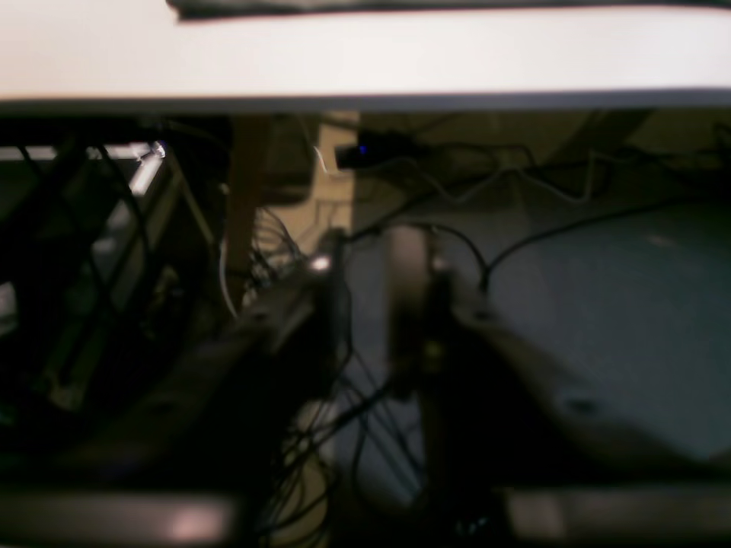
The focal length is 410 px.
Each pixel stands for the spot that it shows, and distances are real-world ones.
The straight-line distance between point <27, 109> and point <275, 50> is 10 centimeters.
The straight-line distance between point <588, 65> and point <293, 57> is 12 centimeters.
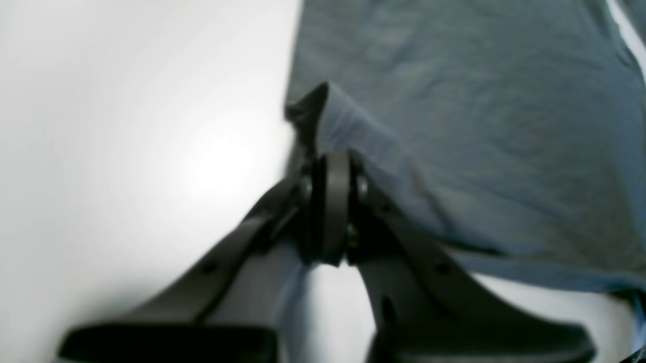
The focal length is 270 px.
The straight-line distance between point <197, 136> and point <63, 284> is 8 centimeters.
The straight-line distance between point <362, 57> and point <191, 100> is 10 centimeters.
